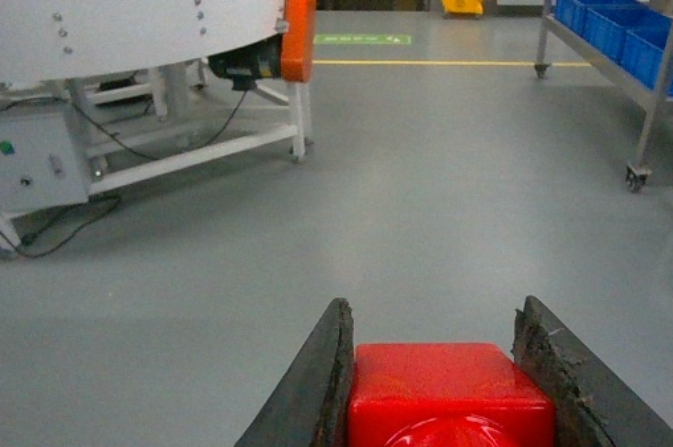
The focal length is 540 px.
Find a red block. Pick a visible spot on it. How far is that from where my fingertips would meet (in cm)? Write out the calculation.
Where the fingertips would meet: at (431, 323), depth ≈ 10.1 cm
Red block: at (452, 427), depth ≈ 7.6 cm
Forward = object depth − fingertip depth = 7.6 − 10.1 = -2.5 cm
Right of the fingertips ≈ 0.1 cm
Down from the fingertips ≈ 0.9 cm
Total distance = √(forward² + right² + down²) = √((-2.5)² + 0.1² + 0.9²) = 2.7 cm
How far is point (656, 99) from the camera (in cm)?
199.5
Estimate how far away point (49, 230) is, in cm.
195.1
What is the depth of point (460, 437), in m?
0.074
